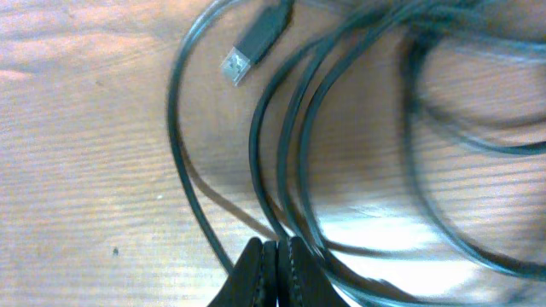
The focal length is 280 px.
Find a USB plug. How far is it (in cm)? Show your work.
Position in the image: (252, 46)
Edges: (247, 29), (270, 48)
Size in pixels = √((270 − 247)² + (48 − 29)²) = 30 px
True size ≈ 1.5 cm
Distance from the camera = focal length × true size / size in pixels = 280 × 1.5 / 30 = 14.0 cm
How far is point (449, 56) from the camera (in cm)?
11.8
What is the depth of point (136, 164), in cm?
15.1
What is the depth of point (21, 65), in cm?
16.2
